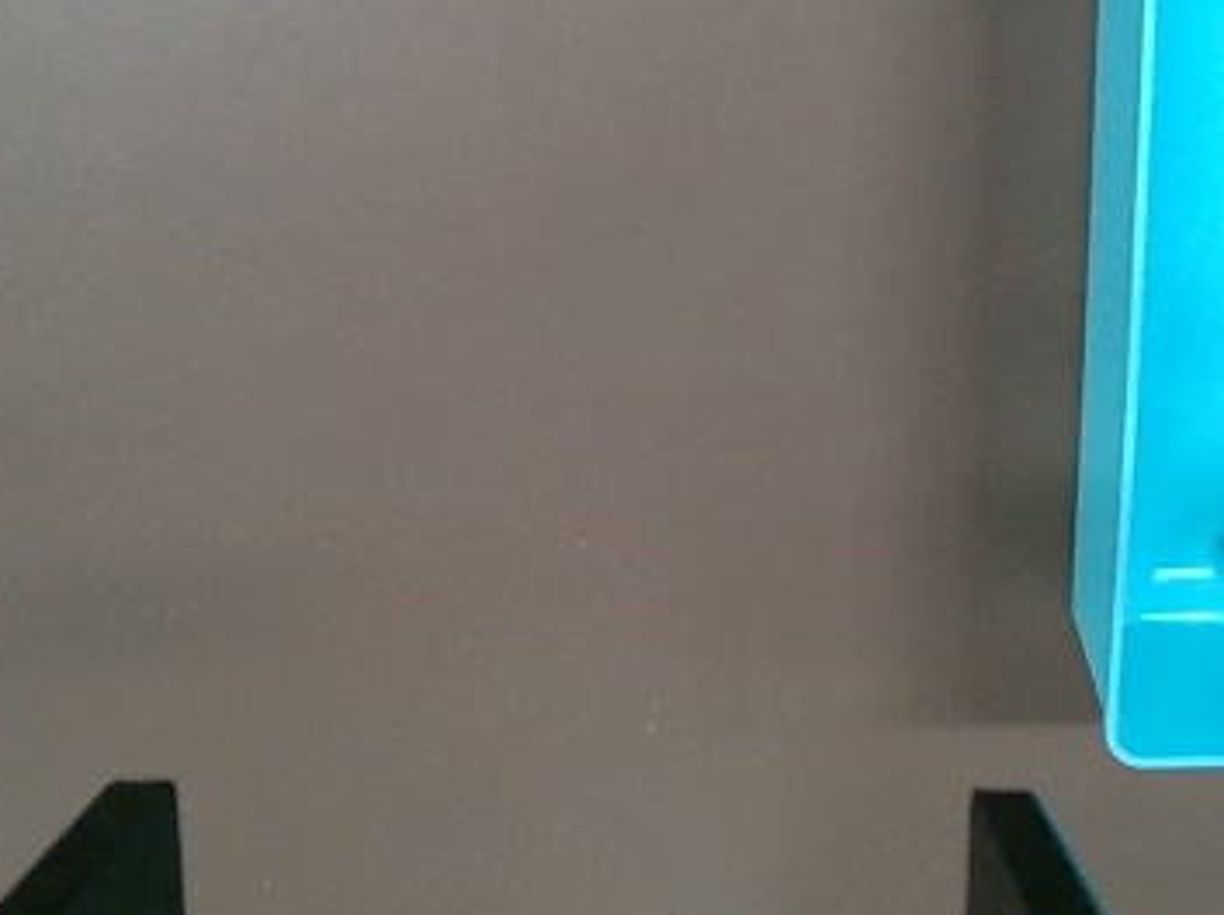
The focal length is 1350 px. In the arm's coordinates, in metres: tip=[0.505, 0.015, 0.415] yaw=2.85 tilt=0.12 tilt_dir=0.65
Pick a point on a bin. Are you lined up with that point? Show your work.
Bin: pixel (1104, 365)
Spot straight below the gripper: (707, 267)
Error right in the image ≈ 0.156 m
Error up in the image ≈ -0.032 m
Image right, in the arm's axes = (cos(yaw), sin(yaw)) = (cos(2.85), sin(2.85)) = (-0.958, 0.287)
Image up, in the arm's axes = (-sin(yaw), cos(yaw)) = (-0.287, -0.958)
Move = error right × image right + error up × image up = 0.156 × (-0.958, 0.287) + (-0.032) × (-0.287, -0.958) = (-0.140, 0.075) m
Target = tip + move = (0.505, 0.015) + (-0.140, 0.075) = (0.365, 0.090) m
Distance to move = √((-0.140)² + 0.075²) = 0.159 m
Lined up (within 0.02 m)? 0.159 ≥ 0.02, so no
